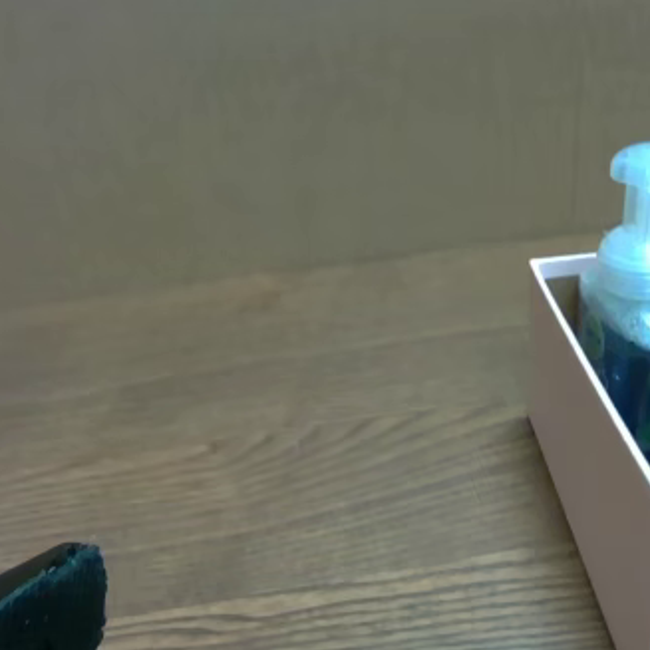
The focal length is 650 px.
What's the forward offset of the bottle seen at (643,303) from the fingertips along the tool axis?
Approx. 0.190 metres.
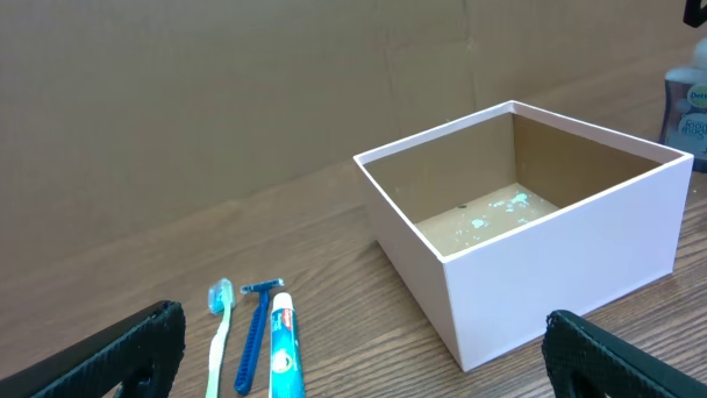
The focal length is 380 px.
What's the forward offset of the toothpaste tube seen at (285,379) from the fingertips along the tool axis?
Approx. 0.112 metres.
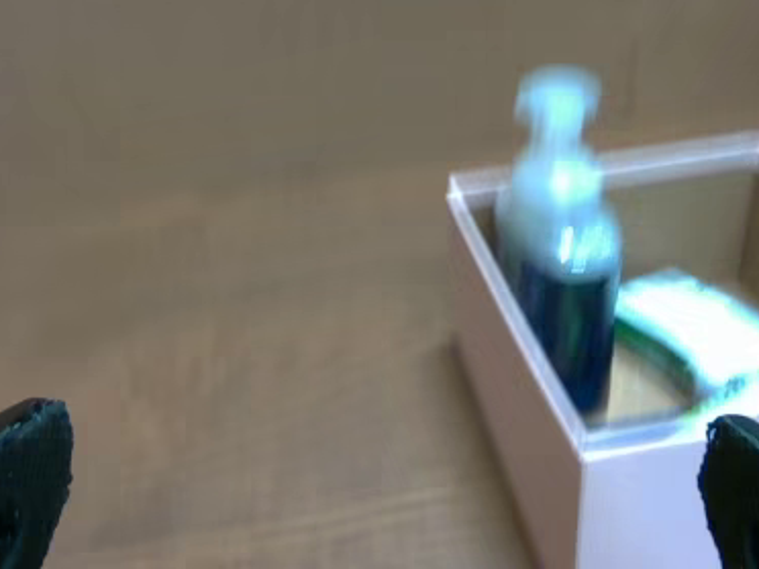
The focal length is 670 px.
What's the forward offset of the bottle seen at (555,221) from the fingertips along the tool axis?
Approx. 0.194 metres.
